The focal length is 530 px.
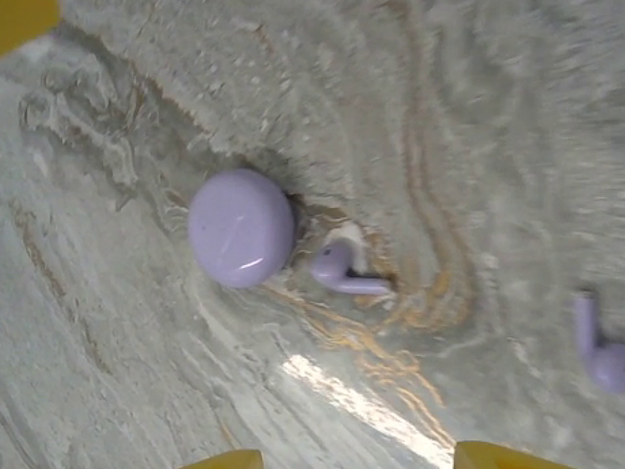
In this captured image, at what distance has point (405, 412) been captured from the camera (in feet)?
0.66

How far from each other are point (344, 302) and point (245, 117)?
0.301 feet

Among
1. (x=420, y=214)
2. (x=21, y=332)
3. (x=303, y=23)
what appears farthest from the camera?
(x=21, y=332)

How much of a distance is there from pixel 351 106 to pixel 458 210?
0.195 ft

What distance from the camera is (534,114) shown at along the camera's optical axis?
0.571 feet

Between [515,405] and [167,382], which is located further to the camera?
[167,382]

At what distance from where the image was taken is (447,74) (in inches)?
7.46

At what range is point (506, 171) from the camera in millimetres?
180

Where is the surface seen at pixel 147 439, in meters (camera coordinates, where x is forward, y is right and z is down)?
(0.280, -0.087, 0.108)

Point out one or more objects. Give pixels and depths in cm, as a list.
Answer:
- round lavender case [242,227]: 21.6 cm

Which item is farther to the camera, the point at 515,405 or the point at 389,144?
the point at 389,144

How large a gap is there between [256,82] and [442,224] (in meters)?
0.10

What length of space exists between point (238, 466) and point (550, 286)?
5.17 inches

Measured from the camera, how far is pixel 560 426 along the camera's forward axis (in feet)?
0.56

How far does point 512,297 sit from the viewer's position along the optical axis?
0.18m

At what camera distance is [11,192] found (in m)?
0.33

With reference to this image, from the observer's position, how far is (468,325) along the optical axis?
188 mm

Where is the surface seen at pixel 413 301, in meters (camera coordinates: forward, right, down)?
(0.199, 0.039, 0.025)
